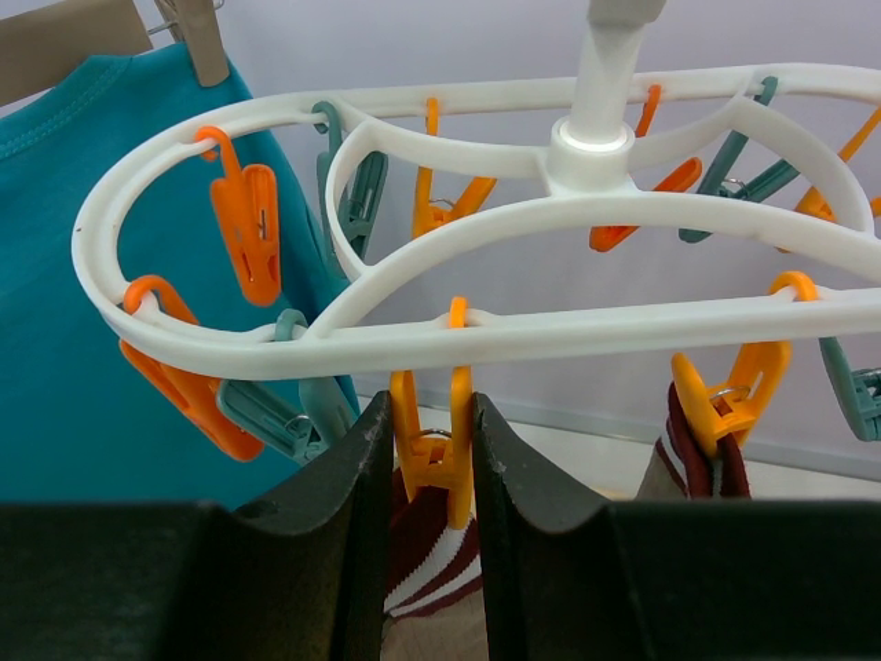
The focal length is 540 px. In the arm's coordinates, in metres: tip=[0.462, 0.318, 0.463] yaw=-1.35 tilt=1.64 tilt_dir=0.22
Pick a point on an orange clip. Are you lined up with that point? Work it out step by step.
Orange clip: pixel (245, 193)
Where the gripper would land if lowered vertically: (431, 406)
Gap right in the image ≈ -0.070 m
Gap up in the image ≈ 0.091 m
Image right, in the arm's axes = (cos(yaw), sin(yaw)) = (cos(-1.35), sin(-1.35)) = (0.219, -0.976)
Image up, in the arm's axes = (-sin(yaw), cos(yaw)) = (0.976, 0.219)
Move = gap right × image right + gap up × image up = -0.070 × (0.219, -0.976) + 0.091 × (0.976, 0.219) = (0.073, 0.088) m
Goal = tip + move = (0.462, 0.318) + (0.073, 0.088) = (0.535, 0.406) m
Distance to move = √(0.073² + 0.088²) = 0.114 m
Lined up (within 0.02 m)? 0.114 ≥ 0.02, so no
